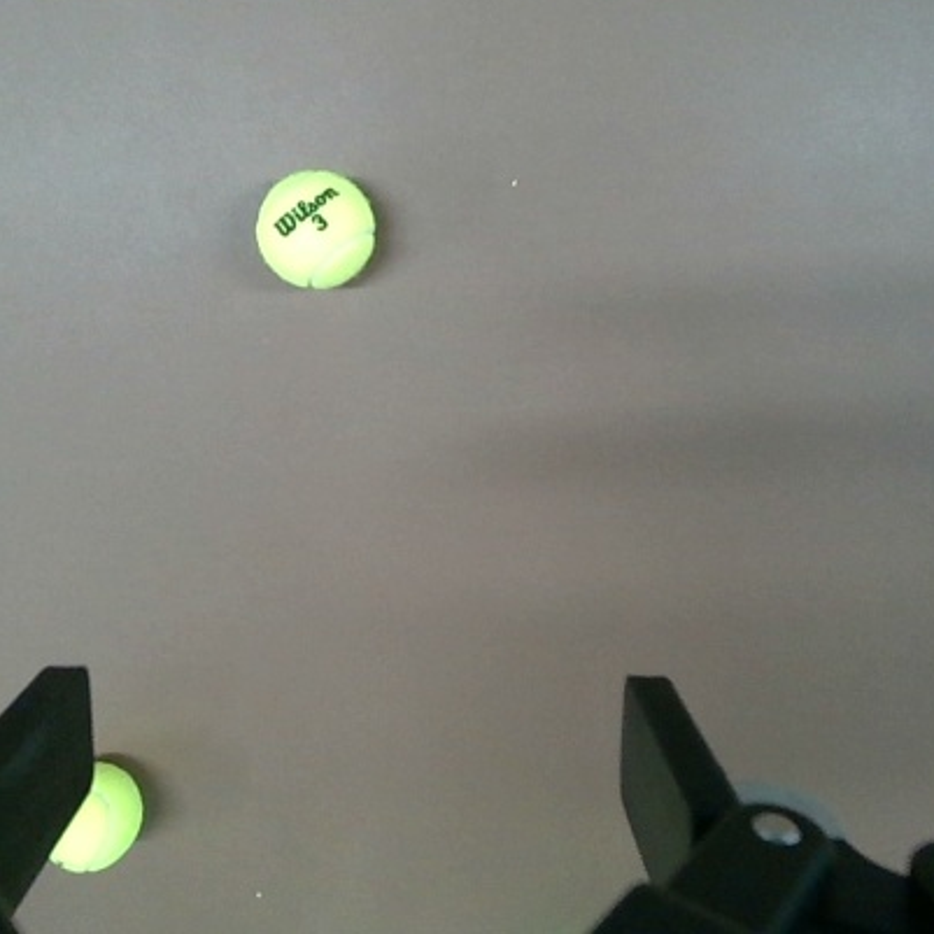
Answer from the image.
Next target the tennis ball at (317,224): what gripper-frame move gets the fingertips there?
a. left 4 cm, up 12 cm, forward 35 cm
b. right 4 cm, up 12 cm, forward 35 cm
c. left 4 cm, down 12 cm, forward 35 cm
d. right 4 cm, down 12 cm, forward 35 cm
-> a.
